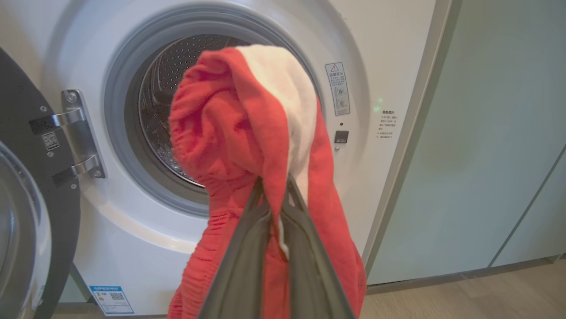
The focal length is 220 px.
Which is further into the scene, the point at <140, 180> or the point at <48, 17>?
point at <140, 180>
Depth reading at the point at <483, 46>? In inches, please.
12.5
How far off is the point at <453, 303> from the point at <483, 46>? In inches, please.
26.3
